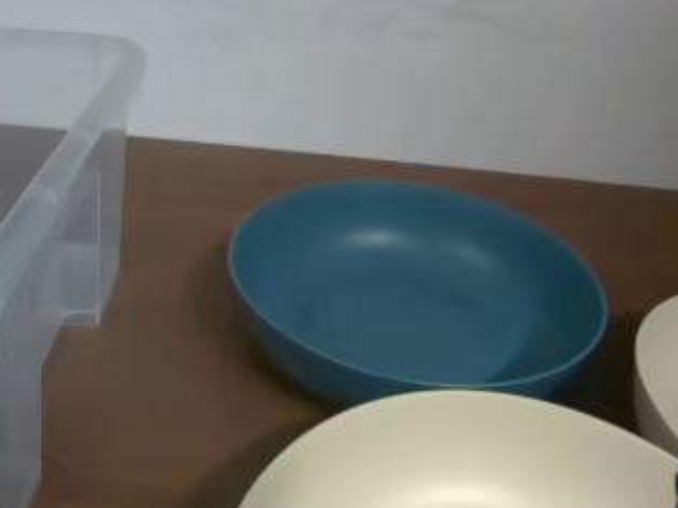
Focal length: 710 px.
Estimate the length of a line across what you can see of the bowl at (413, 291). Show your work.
Real size ≈ 19.3 cm
Edges: (243, 295), (599, 283)
Size in the image = √((599 − 243)² + (295 − 283)²) = 356 px
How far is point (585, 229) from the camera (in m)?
0.546
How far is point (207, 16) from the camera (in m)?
0.578
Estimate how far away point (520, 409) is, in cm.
28.9
